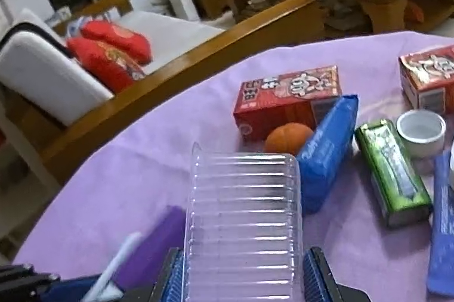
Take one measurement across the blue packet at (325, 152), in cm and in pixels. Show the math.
Physical size ≈ 2.6 cm
Opposite edges: (306, 143), (342, 160)
Size in the image = √((342 − 306)² + (160 − 143)²) = 40 px
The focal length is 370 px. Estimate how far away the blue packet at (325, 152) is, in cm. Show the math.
Distance from the camera = focal length × physical size / size in the image = 370 × 2.6 / 40 = 24.1 cm
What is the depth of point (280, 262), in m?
0.130
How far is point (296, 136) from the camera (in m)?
0.260
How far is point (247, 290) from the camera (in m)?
0.125
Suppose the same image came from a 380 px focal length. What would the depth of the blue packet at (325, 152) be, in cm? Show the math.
Distance from the camera = focal length × physical size / size in the image = 380 × 2.6 / 40 = 24.7 cm
